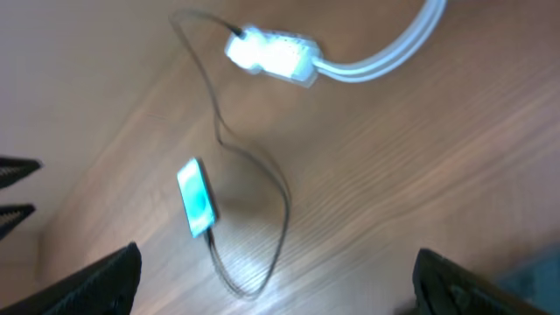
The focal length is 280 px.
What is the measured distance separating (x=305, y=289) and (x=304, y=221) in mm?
91

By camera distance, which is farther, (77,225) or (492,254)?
(77,225)

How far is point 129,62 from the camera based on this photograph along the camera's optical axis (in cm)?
71.6

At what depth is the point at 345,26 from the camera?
46.1cm

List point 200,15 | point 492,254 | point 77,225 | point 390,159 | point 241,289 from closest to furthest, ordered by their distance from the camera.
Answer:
1. point 492,254
2. point 390,159
3. point 241,289
4. point 200,15
5. point 77,225

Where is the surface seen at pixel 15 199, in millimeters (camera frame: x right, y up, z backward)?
(-811, -132, -871)

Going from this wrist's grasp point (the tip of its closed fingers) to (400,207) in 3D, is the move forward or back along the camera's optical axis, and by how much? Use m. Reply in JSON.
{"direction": "forward", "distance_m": 0.251}

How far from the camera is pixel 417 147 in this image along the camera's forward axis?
35.2cm

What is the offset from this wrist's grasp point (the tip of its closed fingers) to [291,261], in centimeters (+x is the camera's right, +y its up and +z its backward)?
(2.1, -11.7, -31.7)

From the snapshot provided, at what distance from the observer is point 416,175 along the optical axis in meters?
0.345

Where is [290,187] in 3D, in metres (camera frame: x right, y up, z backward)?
(0.020, -0.049, -0.445)

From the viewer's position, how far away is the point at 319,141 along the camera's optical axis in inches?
17.11

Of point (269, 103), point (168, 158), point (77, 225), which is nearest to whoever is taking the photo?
point (269, 103)

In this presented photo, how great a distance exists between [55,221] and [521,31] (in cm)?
126.9

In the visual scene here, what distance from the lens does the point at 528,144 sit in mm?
290

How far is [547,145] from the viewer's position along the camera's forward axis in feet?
0.925

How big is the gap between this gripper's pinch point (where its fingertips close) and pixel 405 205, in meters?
0.295

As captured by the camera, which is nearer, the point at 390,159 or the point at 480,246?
the point at 480,246

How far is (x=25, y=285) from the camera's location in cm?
92.0

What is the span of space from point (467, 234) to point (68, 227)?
41.25 inches

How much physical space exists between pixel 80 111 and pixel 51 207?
435 millimetres

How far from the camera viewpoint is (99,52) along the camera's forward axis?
66.8 cm

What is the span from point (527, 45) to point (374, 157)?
0.203 m

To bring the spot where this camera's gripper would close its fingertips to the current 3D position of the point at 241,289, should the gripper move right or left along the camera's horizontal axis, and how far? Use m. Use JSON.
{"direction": "left", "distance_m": 0.057}

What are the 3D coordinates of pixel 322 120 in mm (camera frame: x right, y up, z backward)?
(70, 56, -441)

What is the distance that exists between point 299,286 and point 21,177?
40.4cm

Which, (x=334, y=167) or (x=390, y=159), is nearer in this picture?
(x=390, y=159)
